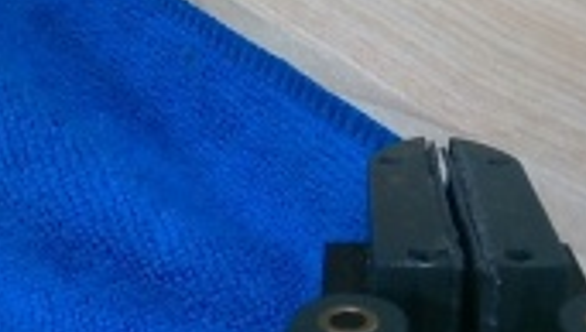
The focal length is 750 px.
### Could you check which is nearer to the camera, point 563,268 or point 258,63?
point 563,268

### If I'm looking through this camera, how far away is point 63,227? (in cm)
14.6 centimeters

### whats closer to the camera point 543,231 or point 419,87
point 543,231

### How much more remote from the camera is point 221,265 than point 546,224? (in cm)
5.1 centimeters

### how far away is point 543,231 from point 258,63
(in cm)
9.4 centimeters

